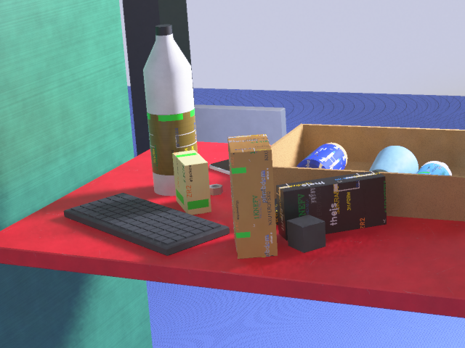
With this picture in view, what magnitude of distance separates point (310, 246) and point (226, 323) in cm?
180.6

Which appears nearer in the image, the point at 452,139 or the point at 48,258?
the point at 48,258

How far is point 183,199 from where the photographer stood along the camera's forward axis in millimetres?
1839

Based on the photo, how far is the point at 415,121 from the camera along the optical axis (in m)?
5.752

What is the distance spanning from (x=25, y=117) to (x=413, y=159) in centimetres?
74.5

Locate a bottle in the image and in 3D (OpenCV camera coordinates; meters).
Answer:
(168,108), at (-0.115, -0.119, 1.886)

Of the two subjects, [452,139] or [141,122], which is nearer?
[452,139]

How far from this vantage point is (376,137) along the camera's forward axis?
79.88 inches

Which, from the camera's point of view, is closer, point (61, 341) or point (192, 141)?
point (192, 141)

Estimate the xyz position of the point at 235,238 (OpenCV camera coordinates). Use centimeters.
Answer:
(0.4, 10.4, 166.2)

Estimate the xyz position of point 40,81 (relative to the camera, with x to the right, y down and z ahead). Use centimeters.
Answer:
(-37.8, -18.2, 204.9)

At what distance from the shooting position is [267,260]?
158.8 cm

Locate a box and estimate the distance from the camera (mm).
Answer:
[192, 182], 1803 mm

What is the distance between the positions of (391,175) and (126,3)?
9.554 feet

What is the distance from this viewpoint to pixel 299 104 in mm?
6350

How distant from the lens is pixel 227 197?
6.244 ft

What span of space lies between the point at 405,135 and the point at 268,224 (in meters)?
0.523

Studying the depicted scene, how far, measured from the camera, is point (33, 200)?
80.85 inches

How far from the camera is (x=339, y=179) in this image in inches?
66.27
